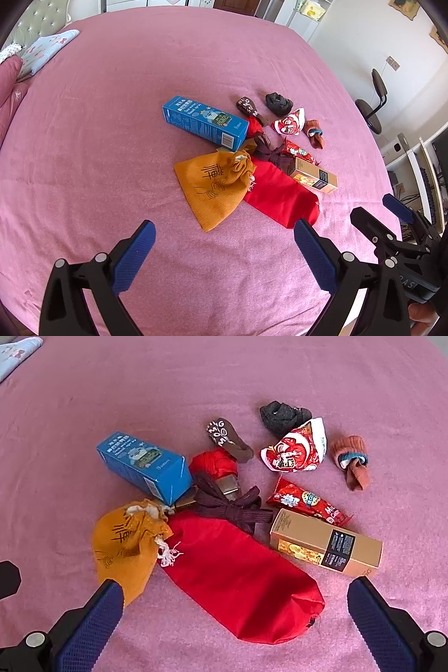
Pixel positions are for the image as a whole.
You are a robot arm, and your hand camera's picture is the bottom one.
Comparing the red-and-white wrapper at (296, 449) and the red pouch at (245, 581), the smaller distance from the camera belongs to the red pouch.
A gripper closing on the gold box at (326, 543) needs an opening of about 5 cm.
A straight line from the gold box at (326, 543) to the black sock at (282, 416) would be 21 cm long.
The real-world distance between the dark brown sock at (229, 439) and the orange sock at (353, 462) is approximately 18 cm.
